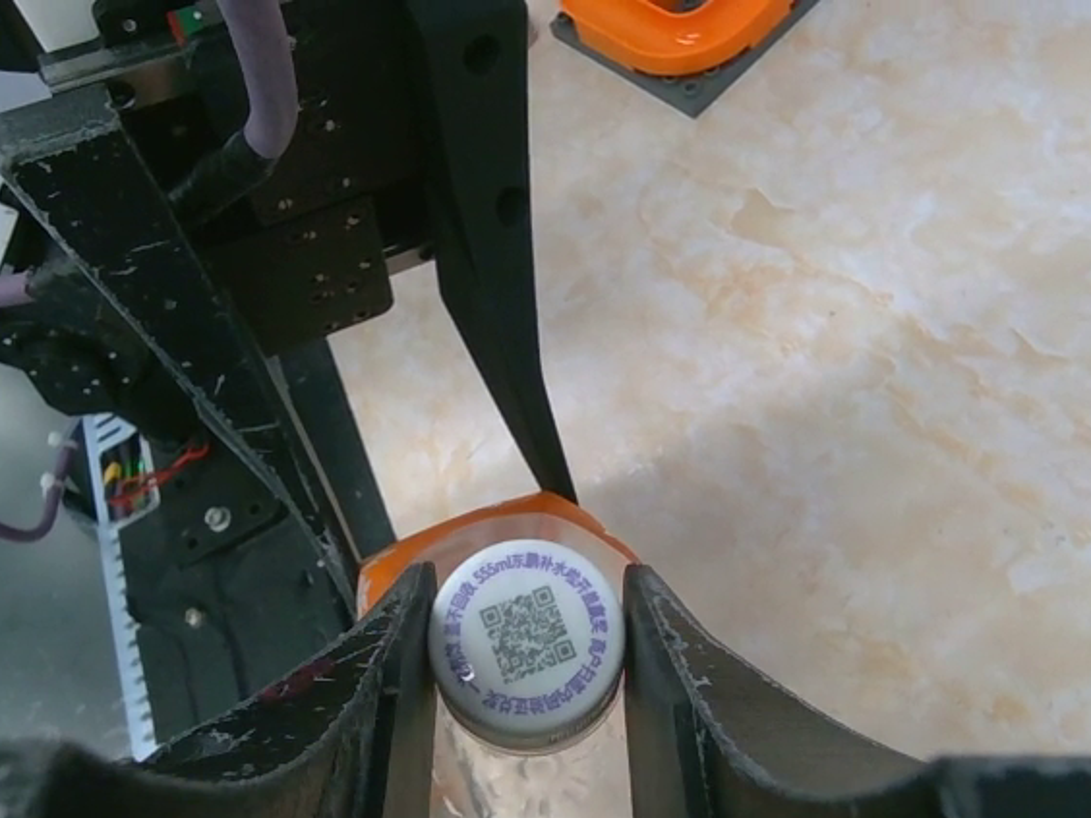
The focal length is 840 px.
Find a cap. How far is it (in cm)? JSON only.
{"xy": [527, 637], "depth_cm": 12.4}
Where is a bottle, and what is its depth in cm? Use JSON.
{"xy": [532, 807], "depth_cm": 36.0}
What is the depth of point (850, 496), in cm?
36.9
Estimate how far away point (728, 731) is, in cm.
7.8
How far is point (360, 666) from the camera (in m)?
0.10
